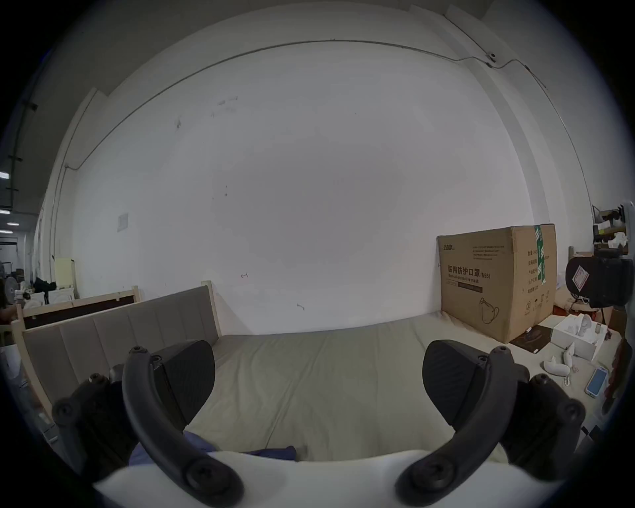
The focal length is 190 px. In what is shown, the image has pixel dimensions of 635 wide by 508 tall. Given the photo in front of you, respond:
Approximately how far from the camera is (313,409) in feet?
1.451

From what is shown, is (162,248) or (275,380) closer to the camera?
(275,380)

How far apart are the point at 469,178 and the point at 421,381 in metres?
1.428

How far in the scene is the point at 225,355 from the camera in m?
0.813

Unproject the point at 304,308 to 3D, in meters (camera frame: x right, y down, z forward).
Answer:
(-0.081, 0.323, 1.109)

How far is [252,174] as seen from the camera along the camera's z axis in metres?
1.118

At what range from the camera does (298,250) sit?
1.111 meters

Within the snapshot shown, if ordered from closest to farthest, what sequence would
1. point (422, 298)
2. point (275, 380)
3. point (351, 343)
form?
point (275, 380)
point (351, 343)
point (422, 298)

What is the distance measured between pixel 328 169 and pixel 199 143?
106.4 centimetres

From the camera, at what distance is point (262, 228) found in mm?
1117

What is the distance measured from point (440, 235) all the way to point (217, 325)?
160.7 cm

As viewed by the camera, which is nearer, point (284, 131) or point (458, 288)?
point (458, 288)

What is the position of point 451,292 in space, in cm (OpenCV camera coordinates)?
(82.0, 23.3, 94.8)

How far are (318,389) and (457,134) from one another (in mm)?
1919

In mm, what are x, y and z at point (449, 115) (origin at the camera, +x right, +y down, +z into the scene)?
(1132, -1192, 1049)

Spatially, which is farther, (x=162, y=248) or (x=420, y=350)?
(x=162, y=248)

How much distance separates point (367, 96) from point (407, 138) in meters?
0.474

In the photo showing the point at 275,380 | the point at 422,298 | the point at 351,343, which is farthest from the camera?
the point at 422,298

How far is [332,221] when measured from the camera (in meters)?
1.106

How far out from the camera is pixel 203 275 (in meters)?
1.126

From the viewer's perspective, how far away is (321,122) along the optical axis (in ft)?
3.616

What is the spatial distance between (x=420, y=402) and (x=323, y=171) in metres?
1.221

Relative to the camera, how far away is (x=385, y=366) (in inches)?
24.41
